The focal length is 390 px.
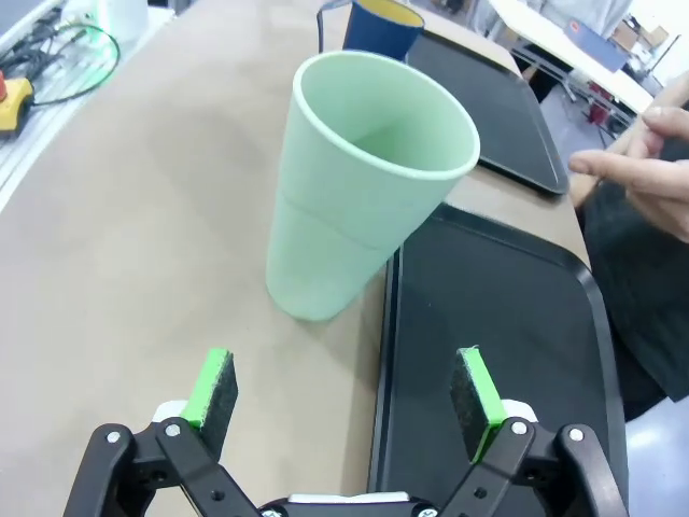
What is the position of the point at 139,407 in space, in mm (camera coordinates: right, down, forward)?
(-129, 87, 207)

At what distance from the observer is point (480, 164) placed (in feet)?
1.420

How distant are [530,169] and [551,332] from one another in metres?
0.239

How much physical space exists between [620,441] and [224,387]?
0.377 meters

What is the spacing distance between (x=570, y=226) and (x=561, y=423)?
0.262 meters

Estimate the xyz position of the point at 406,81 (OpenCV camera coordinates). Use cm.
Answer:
(3.2, -9.8, 18.8)

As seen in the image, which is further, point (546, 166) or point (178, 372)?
point (546, 166)

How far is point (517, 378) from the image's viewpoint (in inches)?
11.71

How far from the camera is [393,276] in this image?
12.00 inches

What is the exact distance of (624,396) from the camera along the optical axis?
1.370ft

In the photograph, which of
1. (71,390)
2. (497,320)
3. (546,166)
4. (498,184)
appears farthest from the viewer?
(546,166)

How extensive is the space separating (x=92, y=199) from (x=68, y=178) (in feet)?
0.128

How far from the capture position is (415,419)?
25.6cm

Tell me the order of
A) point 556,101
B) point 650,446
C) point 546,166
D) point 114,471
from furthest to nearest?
point 556,101 > point 650,446 > point 546,166 > point 114,471

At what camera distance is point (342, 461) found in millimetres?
229

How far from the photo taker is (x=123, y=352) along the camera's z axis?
0.221 metres

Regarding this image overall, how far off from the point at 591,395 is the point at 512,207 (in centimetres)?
22.6

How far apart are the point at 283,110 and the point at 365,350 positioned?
0.860 feet

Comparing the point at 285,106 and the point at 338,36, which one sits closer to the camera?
the point at 285,106

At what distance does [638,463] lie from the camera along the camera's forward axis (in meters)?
1.285

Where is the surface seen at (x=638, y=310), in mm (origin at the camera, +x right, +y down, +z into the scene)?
(358, 53, 379)

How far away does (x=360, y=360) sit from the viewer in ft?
0.887

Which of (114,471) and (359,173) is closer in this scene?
(114,471)
